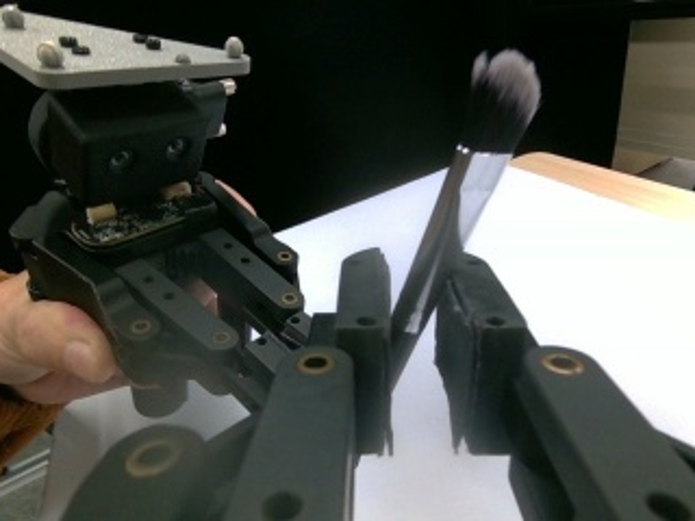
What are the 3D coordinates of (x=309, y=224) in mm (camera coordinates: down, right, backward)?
(-41, -42, -539)

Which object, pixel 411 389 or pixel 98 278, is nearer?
pixel 98 278

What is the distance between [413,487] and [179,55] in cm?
21.8

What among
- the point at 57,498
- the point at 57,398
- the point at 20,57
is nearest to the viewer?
the point at 20,57

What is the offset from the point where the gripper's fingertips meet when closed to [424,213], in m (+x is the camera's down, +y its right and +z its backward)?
(-0.056, 0.068, -0.385)

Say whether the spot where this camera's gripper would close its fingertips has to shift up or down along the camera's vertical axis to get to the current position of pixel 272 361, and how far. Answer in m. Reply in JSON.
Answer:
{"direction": "down", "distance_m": 0.021}

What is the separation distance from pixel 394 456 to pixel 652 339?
0.577 ft

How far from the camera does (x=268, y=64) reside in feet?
2.407

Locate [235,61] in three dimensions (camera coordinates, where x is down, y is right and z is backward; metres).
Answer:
(-0.063, -0.035, -0.151)

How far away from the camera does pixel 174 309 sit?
13.8 centimetres

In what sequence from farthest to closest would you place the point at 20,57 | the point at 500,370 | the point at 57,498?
the point at 57,498, the point at 20,57, the point at 500,370

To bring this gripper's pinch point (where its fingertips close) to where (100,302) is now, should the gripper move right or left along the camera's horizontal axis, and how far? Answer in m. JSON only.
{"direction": "left", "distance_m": 0.083}

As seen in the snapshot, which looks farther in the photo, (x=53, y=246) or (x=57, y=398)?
(x=57, y=398)

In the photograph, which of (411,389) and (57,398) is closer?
(57,398)

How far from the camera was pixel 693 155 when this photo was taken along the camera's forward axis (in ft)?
4.487

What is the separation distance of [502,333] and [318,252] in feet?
1.342

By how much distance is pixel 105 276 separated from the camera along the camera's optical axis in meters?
0.141

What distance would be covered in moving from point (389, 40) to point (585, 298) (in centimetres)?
64.2

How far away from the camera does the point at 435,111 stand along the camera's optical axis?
91.4 centimetres

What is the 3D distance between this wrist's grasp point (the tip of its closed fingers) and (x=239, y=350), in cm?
5.4

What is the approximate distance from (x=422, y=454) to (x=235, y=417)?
4.83 inches

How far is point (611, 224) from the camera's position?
0.402 metres

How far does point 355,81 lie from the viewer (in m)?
0.811

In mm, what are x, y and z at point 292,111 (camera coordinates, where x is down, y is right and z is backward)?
(-245, -90, -779)

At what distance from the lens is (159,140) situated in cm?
15.2

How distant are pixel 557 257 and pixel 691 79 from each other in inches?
52.16

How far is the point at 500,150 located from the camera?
0.250 feet
